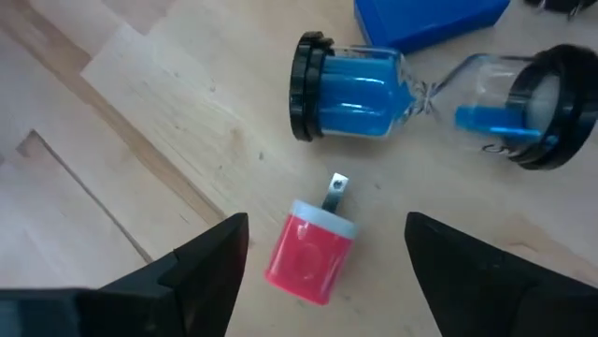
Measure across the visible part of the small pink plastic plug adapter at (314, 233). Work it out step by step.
Physical size ≈ 2.7 cm
Opposite edges: (286, 222), (349, 248)
Size in pixels = √((349 − 286)² + (248 − 222)²) = 68 px
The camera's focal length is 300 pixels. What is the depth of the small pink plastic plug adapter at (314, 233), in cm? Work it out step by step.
Depth = focal length × physical size / size in pixels = 300 × 2.7 / 68 = 11.9 cm
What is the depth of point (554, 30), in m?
0.142
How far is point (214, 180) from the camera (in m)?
0.159
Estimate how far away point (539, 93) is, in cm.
10.9
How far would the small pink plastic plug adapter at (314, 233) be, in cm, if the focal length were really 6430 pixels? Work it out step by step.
Depth = focal length × physical size / size in pixels = 6430 × 2.7 / 68 = 255.3 cm
